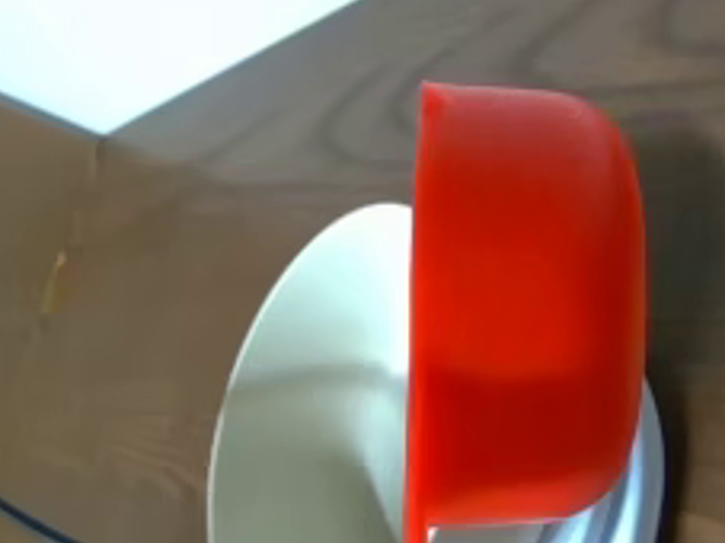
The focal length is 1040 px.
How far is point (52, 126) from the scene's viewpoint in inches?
43.97

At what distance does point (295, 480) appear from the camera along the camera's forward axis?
439 millimetres

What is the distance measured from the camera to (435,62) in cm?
60.3

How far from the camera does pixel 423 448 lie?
0.312 ft

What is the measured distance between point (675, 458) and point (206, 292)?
468mm

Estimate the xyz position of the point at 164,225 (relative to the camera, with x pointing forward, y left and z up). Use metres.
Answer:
(0.893, 0.167, 0.038)

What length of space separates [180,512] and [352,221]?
0.358m

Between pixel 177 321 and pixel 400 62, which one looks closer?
pixel 400 62

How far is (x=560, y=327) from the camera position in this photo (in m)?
0.098

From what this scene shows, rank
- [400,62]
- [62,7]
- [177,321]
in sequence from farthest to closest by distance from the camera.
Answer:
[62,7]
[177,321]
[400,62]

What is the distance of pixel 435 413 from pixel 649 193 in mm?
352

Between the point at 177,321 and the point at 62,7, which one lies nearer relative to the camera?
the point at 177,321

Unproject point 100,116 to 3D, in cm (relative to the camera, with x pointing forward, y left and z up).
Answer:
(108.4, 26.7, 15.8)

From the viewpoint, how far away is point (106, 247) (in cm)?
101.0

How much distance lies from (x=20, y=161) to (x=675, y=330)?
2.838ft

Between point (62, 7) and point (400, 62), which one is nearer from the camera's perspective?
point (400, 62)

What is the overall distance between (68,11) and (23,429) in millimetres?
431

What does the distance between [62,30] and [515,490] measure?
87.5cm

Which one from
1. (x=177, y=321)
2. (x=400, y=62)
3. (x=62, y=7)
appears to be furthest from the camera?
(x=62, y=7)

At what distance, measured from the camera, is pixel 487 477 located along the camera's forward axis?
0.096 metres

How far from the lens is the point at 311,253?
0.425 m

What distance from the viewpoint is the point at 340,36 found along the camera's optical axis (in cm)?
72.4

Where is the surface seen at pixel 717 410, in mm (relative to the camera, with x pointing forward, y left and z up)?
(361, -126, -49)
